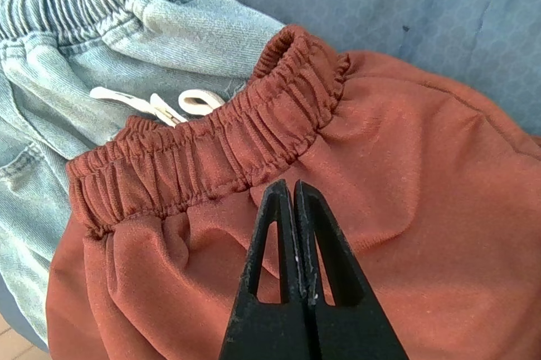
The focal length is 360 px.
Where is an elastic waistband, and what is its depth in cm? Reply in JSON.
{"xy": [165, 169], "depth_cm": 15.9}
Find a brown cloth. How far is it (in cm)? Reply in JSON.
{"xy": [474, 205], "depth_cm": 16.6}
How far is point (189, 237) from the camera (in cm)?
16.3
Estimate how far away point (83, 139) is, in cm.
27.6
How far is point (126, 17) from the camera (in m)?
0.20
